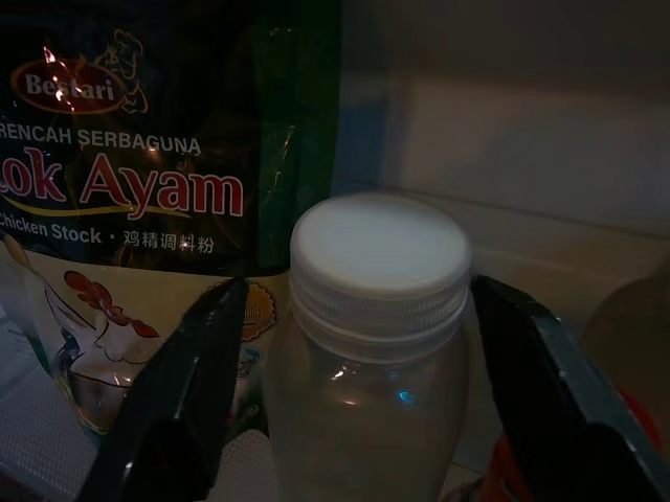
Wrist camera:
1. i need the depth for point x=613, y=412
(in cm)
~6.1cm
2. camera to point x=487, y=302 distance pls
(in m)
~0.094m
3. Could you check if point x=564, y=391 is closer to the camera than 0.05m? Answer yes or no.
no
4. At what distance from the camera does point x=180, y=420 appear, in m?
~0.065m
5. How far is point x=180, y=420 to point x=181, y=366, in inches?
~0.4in
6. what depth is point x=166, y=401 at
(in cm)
~6.6cm
